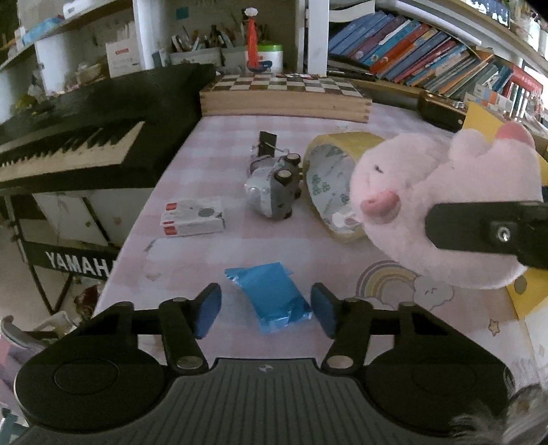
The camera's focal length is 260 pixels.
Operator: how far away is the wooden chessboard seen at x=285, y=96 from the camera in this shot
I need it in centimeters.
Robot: Maybe 37.0 cm.
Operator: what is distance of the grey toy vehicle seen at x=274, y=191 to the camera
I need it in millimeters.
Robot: The grey toy vehicle seen at x=274, y=191 sits about 201 mm away.
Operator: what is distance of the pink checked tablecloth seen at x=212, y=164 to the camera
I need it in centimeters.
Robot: It's about 29.3 cm away.
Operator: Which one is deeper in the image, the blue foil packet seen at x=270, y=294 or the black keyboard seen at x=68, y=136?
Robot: The black keyboard is further.
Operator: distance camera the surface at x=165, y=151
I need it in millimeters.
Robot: Around 312 mm.
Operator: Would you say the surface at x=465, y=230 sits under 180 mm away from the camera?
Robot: Yes.
